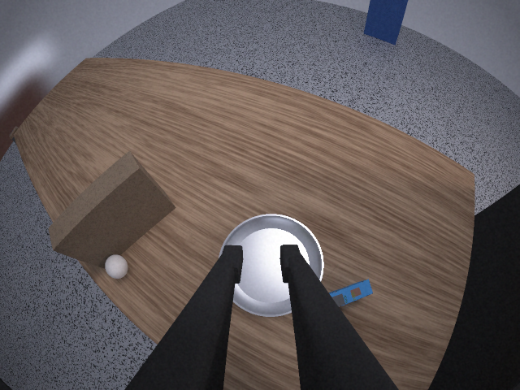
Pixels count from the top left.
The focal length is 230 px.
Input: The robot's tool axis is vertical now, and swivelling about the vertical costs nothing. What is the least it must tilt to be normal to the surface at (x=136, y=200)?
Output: 90 degrees
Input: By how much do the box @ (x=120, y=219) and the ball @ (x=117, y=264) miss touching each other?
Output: 5 mm
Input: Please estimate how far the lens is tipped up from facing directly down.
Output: 27 degrees
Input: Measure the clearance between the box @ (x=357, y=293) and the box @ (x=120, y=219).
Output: 285 mm
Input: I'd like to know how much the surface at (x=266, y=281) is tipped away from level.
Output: 0 degrees
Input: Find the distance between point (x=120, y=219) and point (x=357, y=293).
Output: 361 mm
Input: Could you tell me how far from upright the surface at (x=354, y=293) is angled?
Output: 90 degrees
